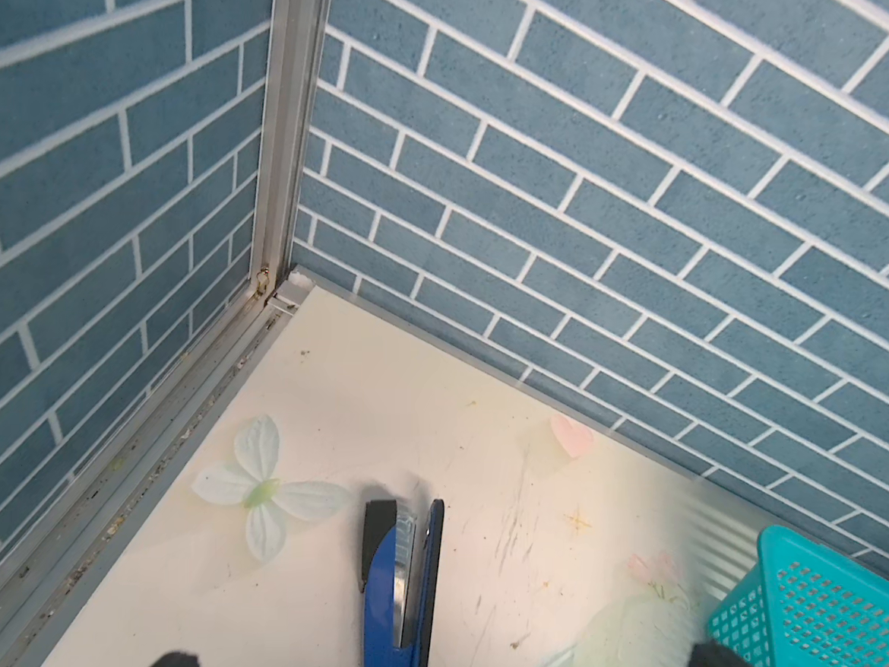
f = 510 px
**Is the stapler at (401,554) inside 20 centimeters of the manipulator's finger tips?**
no

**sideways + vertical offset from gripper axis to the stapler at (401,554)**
3.2 centimeters to the left and 20.5 centimeters down

